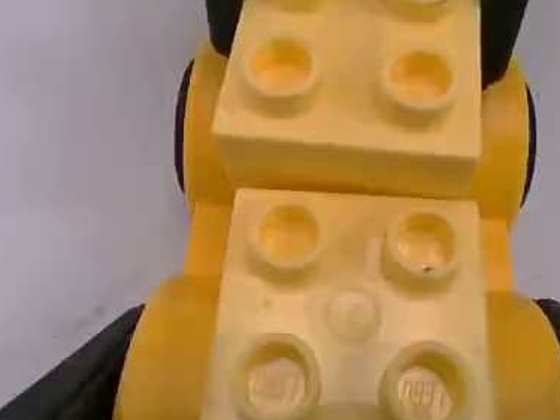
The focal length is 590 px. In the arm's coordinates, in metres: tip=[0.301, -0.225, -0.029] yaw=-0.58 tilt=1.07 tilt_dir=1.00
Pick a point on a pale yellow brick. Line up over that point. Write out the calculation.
Pale yellow brick: pixel (351, 344)
Where the gripper would land: (342, 335)
Gap right in the picture ~ 0.002 m
Gap up in the picture ~ -0.010 m
Picture right, in the arm's axes = (cos(yaw), sin(yaw)) = (cos(-0.58), sin(-0.58)) = (0.836, -0.548)
Picture up, in the arm's axes = (-sin(yaw), cos(yaw)) = (0.548, 0.836)
Move = gap right * picture right + gap up * picture up = 0.002 * (0.836, -0.548) + (-0.010) * (0.548, 0.836) = (-0.004, -0.009) m
Target = tip + move = (0.301, -0.225) + (-0.004, -0.009) = (0.297, -0.234) m
Length of the move = sqrt((-0.004)**2 + (-0.009)**2) = 0.010 m
Lined up before moving (within 0.02 m)? 0.010 < 0.02, so yes
